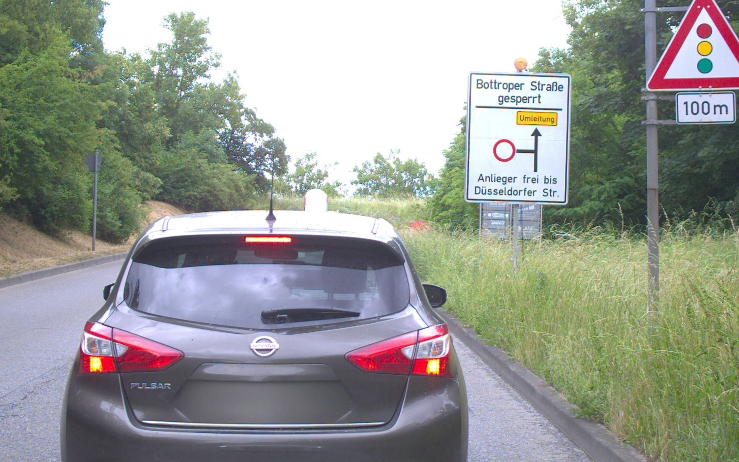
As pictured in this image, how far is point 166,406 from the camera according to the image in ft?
19.1

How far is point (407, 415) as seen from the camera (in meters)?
5.88

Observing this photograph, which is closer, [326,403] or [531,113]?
[326,403]

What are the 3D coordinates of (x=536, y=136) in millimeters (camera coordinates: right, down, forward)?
(2566, -1441, 22245)

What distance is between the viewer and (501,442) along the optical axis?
978 cm

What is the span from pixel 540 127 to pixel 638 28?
964 cm

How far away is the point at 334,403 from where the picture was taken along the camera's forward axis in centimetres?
572

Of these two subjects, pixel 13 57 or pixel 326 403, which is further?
pixel 13 57

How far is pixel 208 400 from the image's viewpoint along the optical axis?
5.55 meters

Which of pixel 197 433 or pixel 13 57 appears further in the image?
pixel 13 57

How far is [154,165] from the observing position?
5991cm

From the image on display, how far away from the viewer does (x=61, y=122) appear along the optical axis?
3350 cm

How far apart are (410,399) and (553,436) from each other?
4388 millimetres

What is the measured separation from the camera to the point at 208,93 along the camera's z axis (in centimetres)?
7682

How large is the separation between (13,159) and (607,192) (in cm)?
1381

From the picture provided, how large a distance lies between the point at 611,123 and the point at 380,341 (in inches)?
1142

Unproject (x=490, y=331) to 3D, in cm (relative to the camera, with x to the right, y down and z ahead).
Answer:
(141, 116, 1678)

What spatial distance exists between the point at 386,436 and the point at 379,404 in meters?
0.13

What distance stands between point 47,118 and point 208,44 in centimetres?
4539

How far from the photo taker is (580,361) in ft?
32.5

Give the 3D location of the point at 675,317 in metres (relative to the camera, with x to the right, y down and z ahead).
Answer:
(1.96, 0.55, 9.30)

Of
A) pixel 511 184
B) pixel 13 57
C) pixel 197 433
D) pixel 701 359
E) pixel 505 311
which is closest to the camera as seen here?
pixel 197 433

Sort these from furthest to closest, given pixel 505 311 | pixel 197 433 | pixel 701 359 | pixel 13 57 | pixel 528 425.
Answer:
pixel 13 57 → pixel 505 311 → pixel 528 425 → pixel 701 359 → pixel 197 433
